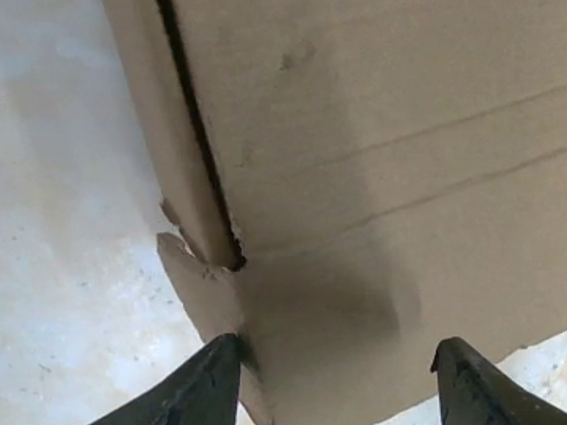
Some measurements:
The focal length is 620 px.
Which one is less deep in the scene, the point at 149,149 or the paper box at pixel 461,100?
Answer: The paper box at pixel 461,100
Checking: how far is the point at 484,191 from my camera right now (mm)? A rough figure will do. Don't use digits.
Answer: One hundred fifty-eight millimetres
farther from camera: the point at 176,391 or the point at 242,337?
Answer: The point at 242,337
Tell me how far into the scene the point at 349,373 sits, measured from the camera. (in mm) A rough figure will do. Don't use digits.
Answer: One hundred fifty-five millimetres
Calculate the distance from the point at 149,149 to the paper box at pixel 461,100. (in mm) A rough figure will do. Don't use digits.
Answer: Ninety-five millimetres
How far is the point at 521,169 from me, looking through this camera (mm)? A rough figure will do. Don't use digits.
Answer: One hundred sixty-one millimetres
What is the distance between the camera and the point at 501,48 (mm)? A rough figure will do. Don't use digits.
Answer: One hundred forty-nine millimetres
